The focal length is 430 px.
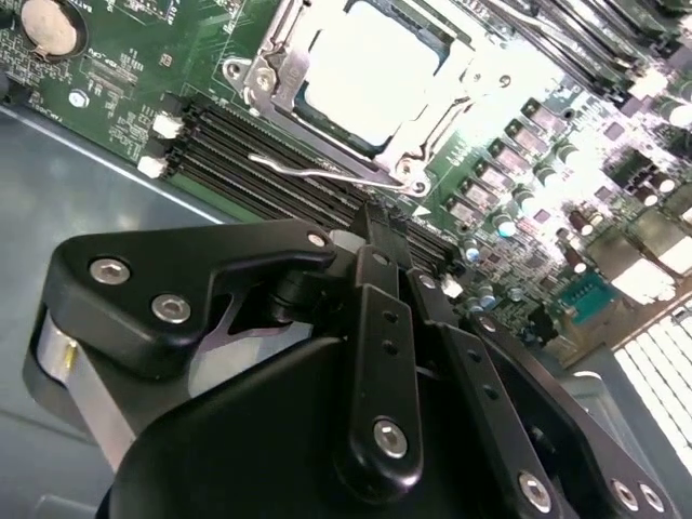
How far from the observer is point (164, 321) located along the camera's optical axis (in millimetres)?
69

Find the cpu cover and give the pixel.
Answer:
[283, 50]

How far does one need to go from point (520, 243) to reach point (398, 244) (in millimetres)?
102

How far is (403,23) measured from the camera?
6.12 inches

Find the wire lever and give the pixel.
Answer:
[325, 172]

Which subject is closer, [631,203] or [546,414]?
[546,414]

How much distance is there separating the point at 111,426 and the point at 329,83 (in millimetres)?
142

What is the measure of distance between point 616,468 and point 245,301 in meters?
0.087

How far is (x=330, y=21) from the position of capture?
0.156 m

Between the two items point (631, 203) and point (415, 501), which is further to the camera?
point (631, 203)

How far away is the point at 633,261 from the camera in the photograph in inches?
7.32

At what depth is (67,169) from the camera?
0.618ft

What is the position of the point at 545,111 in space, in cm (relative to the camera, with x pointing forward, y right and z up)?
(17.1, 8.1, 5.9)

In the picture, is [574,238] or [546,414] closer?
[546,414]

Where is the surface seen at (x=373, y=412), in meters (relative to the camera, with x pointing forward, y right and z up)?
(0.065, 0.004, -0.024)

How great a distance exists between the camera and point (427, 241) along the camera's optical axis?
211 mm

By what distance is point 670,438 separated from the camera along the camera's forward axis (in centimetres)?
16.5

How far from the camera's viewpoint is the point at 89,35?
168mm

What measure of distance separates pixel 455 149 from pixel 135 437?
16.6 centimetres
